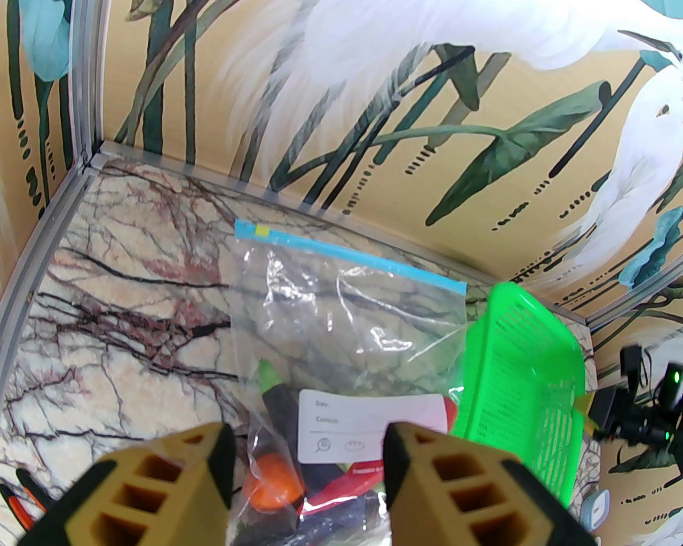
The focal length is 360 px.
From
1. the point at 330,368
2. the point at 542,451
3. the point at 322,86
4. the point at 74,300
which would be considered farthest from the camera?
the point at 542,451

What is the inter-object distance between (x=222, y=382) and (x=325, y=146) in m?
0.298

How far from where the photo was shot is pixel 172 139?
0.435 m

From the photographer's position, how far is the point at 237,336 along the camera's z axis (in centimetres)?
36.5

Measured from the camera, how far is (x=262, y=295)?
1.317ft

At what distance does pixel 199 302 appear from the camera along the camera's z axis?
36.7 cm

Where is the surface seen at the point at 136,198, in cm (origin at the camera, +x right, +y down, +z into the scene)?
(-21.1, -7.8, 39.3)

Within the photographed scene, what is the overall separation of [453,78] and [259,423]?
1.325 ft

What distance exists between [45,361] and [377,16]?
1.539 ft

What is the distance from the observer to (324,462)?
0.227 metres

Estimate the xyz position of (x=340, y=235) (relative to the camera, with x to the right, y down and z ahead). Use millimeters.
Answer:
(41, -37, 491)

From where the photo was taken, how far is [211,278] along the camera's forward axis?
386mm

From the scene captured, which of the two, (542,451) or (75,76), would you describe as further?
(542,451)

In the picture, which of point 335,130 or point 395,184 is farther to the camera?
point 395,184

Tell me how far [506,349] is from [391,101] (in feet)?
1.349

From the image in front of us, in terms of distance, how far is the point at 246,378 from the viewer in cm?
34.7

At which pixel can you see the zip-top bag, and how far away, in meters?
[347,310], 0.436 meters

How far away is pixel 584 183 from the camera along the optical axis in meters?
0.397
